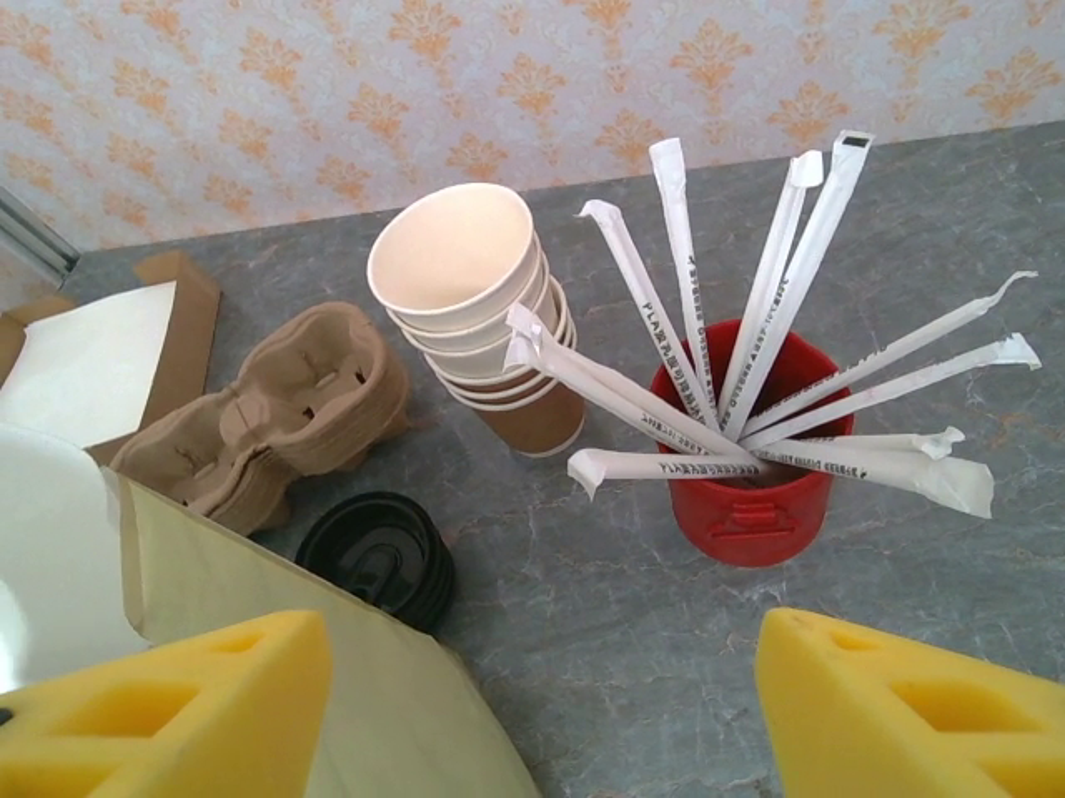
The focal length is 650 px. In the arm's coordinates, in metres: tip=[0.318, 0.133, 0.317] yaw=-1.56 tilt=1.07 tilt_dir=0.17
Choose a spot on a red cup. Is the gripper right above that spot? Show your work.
Red cup: at (749, 499)
Going straight down, the gripper lands at: (703, 775)
Offset right in the image ~ 0.042 m
Offset up in the image ~ 0.102 m
Image right, in the arm's axes = (cos(yaw), sin(yaw)) = (cos(-1.56), sin(-1.56)) = (0.011, -1.000)
Image up, in the arm's axes = (-sin(yaw), cos(yaw)) = (1.000, 0.011)
Move = offset right * image right + offset up * image up = 0.042 * (0.011, -1.000) + 0.102 * (1.000, 0.011) = (0.102, -0.041) m
Target = tip + move = (0.318, 0.133) + (0.102, -0.041) = (0.420, 0.092) m
Length of the move = sqrt(0.102**2 + (-0.041)**2) = 0.110 m
Lined up (within 0.02 m)? 0.110 >= 0.02, so no
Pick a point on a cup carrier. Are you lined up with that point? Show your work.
Cup carrier: at (267, 433)
Going straight down, the gripper lands at: (703, 775)
Offset right in the image ~ -0.254 m
Offset up in the image ~ 0.198 m
Image right, in the arm's axes = (cos(yaw), sin(yaw)) = (cos(-1.56), sin(-1.56)) = (0.011, -1.000)
Image up, in the arm's axes = (-sin(yaw), cos(yaw)) = (1.000, 0.011)
Move = offset right * image right + offset up * image up = -0.254 * (0.011, -1.000) + 0.198 * (1.000, 0.011) = (0.195, 0.256) m
Target = tip + move = (0.318, 0.133) + (0.195, 0.256) = (0.513, 0.389) m
Length of the move = sqrt(0.195**2 + 0.256**2) = 0.322 m
Lined up (within 0.02 m)? 0.322 >= 0.02, so no
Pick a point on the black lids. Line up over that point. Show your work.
Black lids: at (381, 562)
Going straight down, the gripper lands at: (703, 775)
Offset right in the image ~ -0.176 m
Offset up in the image ~ 0.115 m
Image right, in the arm's axes = (cos(yaw), sin(yaw)) = (cos(-1.56), sin(-1.56)) = (0.011, -1.000)
Image up, in the arm's axes = (-sin(yaw), cos(yaw)) = (1.000, 0.011)
Move = offset right * image right + offset up * image up = -0.176 * (0.011, -1.000) + 0.115 * (1.000, 0.011) = (0.113, 0.177) m
Target = tip + move = (0.318, 0.133) + (0.113, 0.177) = (0.431, 0.310) m
Length of the move = sqrt(0.113**2 + 0.177**2) = 0.210 m
Already lined up (within 0.02 m)? 0.210 >= 0.02, so no
